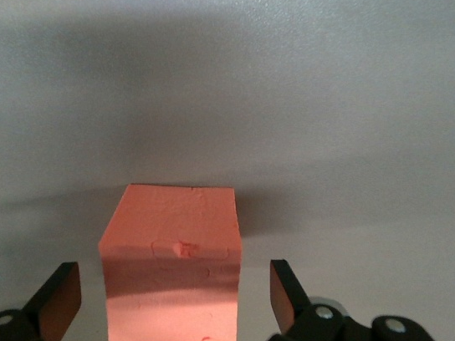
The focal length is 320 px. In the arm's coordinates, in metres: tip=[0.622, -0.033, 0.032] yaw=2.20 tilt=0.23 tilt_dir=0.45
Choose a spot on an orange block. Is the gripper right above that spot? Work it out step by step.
Orange block: pixel (169, 266)
Spot straight below the gripper: (175, 266)
Error right in the picture ≈ 0.000 m
Error up in the picture ≈ 0.019 m
Picture right, in the arm's axes = (cos(yaw), sin(yaw)) = (cos(2.20), sin(2.20)) = (-0.589, 0.808)
Picture up, in the arm's axes = (-sin(yaw), cos(yaw)) = (-0.808, -0.589)
Move = error right × picture right + error up × picture up = 0.000 × (-0.589, 0.808) + 0.019 × (-0.808, -0.589) = (-0.015, -0.011) m
Target = tip + move = (0.622, -0.033) + (-0.015, -0.011) = (0.607, -0.044) m
Distance to move = √((-0.015)² + (-0.011)²) = 0.019 m
Lined up (within 0.02 m)? 0.019 < 0.02, so yes
